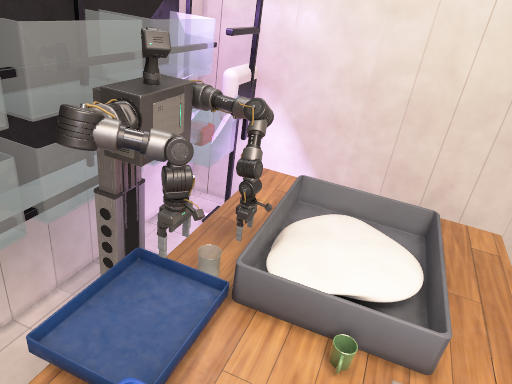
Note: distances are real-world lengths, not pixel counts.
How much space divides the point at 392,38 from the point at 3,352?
9.569 feet

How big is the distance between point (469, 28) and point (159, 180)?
2.41 m

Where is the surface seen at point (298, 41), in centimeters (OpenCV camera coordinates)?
(31.0, -109.8, 281.1)

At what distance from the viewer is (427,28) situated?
8.134 feet

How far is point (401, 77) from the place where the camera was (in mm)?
2647

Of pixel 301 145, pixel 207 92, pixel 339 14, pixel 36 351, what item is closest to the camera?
pixel 36 351

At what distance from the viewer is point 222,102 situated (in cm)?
160.7

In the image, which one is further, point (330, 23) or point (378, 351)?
point (330, 23)

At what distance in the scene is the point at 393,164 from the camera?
9.504 ft

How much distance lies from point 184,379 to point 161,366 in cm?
7.7

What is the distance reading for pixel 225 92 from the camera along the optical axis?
259.7cm

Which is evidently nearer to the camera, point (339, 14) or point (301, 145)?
point (339, 14)

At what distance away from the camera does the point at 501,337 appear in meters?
1.39

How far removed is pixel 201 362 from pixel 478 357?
0.92 m

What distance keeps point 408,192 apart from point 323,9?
1469 millimetres

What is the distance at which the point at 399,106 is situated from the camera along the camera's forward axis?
272.4 centimetres

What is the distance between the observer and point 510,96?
8.047ft

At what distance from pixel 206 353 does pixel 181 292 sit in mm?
268

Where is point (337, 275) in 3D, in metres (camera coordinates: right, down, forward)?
(0.295, 0.302, 1.395)

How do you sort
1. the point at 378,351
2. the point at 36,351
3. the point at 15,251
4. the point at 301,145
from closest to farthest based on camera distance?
the point at 36,351 < the point at 378,351 < the point at 15,251 < the point at 301,145

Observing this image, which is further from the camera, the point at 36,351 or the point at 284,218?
the point at 284,218

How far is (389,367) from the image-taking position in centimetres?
120.9

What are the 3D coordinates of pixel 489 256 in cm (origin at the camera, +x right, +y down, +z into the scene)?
(113.0, 31.2, 186.5)
